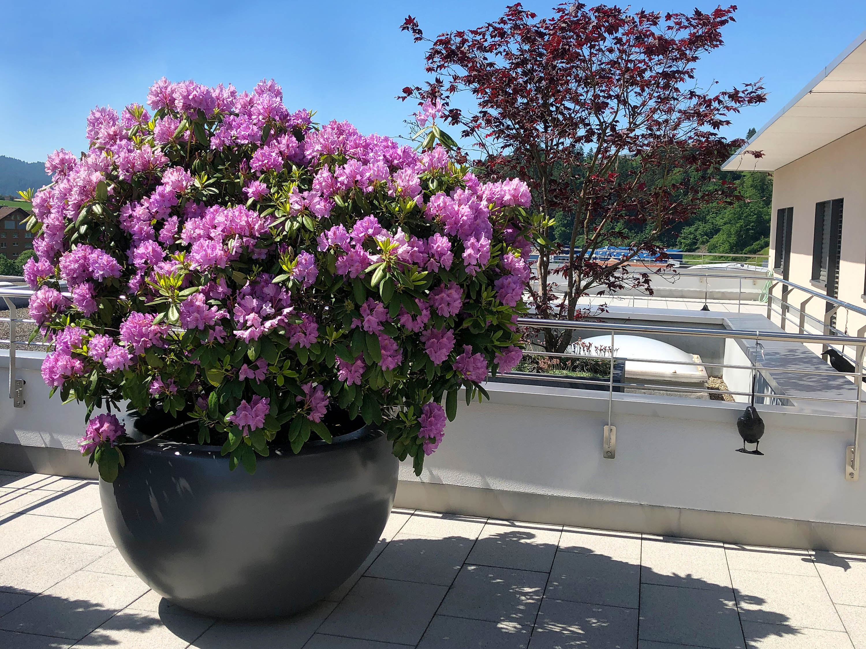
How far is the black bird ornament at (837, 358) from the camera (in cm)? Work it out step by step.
Endpoints: (826, 349), (851, 373)
Real size ≈ 36.4 cm
Size in the image = √((851 − 826)² + (373 − 349)²) = 35 px
Focal length ≈ 720 px
Depth = focal length × real size / size in the image = 720 × 36.4 / 35 = 748.8 cm
